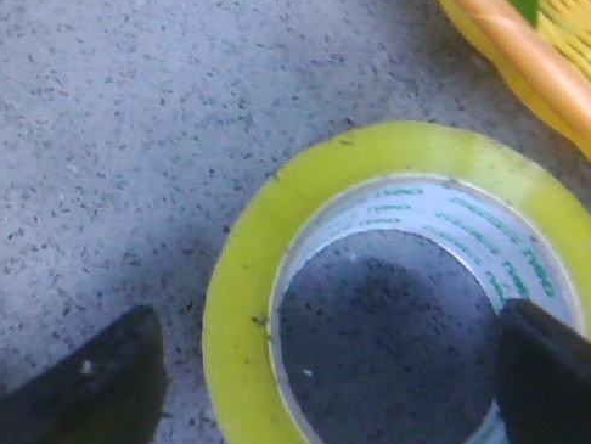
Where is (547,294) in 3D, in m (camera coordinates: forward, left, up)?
(0.165, -0.070, -0.020)

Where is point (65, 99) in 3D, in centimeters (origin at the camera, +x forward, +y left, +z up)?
(21.0, 7.9, 4.2)

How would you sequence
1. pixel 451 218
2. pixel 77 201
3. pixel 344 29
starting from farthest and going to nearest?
1. pixel 344 29
2. pixel 77 201
3. pixel 451 218

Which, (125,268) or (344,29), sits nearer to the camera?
(125,268)

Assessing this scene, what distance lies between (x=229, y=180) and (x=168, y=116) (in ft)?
0.104

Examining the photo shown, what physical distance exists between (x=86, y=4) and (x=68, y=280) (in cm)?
10.1

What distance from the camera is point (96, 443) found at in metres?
0.084

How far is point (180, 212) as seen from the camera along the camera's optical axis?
202mm

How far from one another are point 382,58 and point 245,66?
51 millimetres

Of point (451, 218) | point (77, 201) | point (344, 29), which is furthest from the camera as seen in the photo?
point (344, 29)

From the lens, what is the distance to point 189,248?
19.9 centimetres

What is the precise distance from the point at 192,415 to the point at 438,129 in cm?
11.1

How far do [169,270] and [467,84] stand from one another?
4.98 inches

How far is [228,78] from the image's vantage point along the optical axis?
216mm

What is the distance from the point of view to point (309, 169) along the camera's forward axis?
0.160m

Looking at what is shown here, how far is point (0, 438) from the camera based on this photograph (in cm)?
7.1

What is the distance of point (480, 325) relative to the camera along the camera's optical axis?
19.8 cm

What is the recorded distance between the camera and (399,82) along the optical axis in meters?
0.220

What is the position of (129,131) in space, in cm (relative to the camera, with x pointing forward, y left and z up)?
(20.9, 5.7, 3.1)

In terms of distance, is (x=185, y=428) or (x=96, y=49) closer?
(x=185, y=428)

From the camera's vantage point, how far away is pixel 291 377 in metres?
0.190

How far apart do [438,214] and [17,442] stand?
0.449 ft

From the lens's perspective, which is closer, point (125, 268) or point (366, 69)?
point (125, 268)
